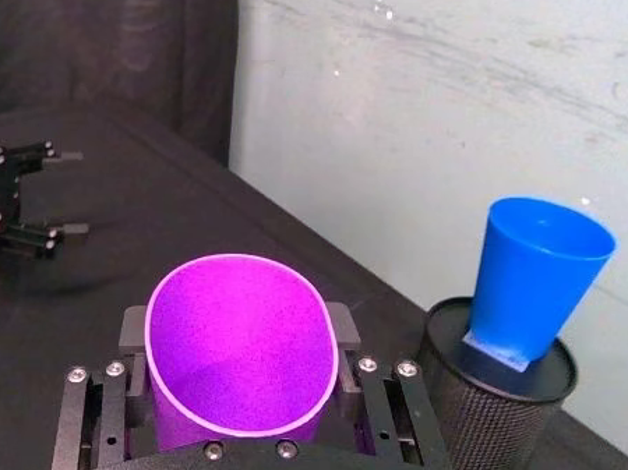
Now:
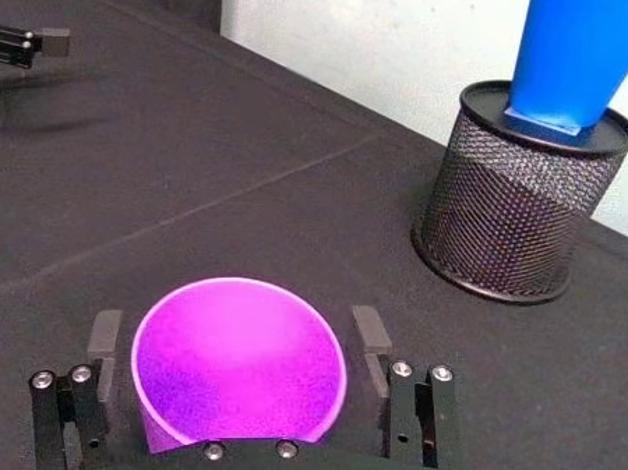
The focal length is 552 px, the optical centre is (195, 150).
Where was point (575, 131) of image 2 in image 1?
[524, 365]
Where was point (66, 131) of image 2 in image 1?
[82, 294]
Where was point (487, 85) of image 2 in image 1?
[452, 302]
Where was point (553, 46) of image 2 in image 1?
[499, 298]
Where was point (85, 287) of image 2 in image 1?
out of view
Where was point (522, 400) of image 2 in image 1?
out of view
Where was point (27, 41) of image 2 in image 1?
[50, 240]
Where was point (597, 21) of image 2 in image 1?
[533, 288]
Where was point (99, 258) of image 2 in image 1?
hidden
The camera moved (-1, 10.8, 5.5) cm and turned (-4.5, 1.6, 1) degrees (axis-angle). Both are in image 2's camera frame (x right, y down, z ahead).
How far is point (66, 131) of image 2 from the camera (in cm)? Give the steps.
Match in image 1: (82, 294)
Lens distortion: small
Corrected for the turn = (82, 294) rotated by (4.5, -1.6, -1) degrees = (70, 251)
Disparity in y = 251 - 131 = 120 px
Pixels from centre = 251 - 150 = 101 px
Depth = (focal length × move down - pixels from centre × move ahead) / disparity = (552 × 10.8 - 101 × 5.5) / 120 = (5961.6 - 555.5) / 120 = 5406.1 / 120 = 45.1 cm
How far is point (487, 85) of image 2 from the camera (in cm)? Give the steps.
Match in image 1: (452, 302)
Lens distortion: small
Corrected for the turn = (452, 302) rotated by (4.5, -1.6, -1) degrees = (431, 250)
Disparity in y = 250 - 85 = 165 px
Pixels from centre = 250 - 150 = 100 px
Depth = (focal length × move down - pixels from centre × move ahead) / disparity = (552 × 10.8 - 100 × 5.5) / 165 = (5961.6 - 550) / 165 = 5411.6 / 165 = 32.8 cm
